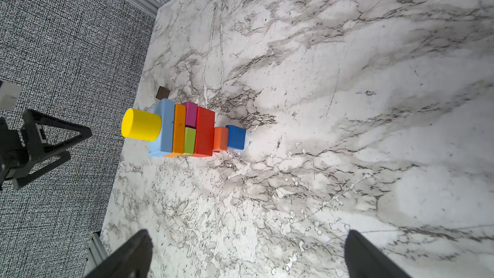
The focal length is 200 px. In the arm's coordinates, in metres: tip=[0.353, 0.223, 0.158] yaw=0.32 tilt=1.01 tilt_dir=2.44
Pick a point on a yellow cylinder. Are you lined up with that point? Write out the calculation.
Yellow cylinder: at (141, 126)
Where the gripper would land, going straight down: (337, 220)
Offset right in the picture ~ -0.144 m
Offset up in the picture ~ 0.089 m
Picture right, in the arm's axes = (cos(yaw), sin(yaw)) = (cos(0.32), sin(0.32)) = (0.949, 0.315)
Picture up, in the arm's axes = (-sin(yaw), cos(yaw)) = (-0.315, 0.949)
Move = offset right * picture right + offset up * picture up = -0.144 * (0.949, 0.315) + 0.089 * (-0.315, 0.949) = (-0.165, 0.039) m
Goal = tip + move = (0.353, 0.223) + (-0.165, 0.039) = (0.188, 0.262) m
Distance to move = sqrt((-0.165)**2 + 0.039**2) = 0.170 m
Lined up (within 0.02 m)? 0.170 >= 0.02, so no
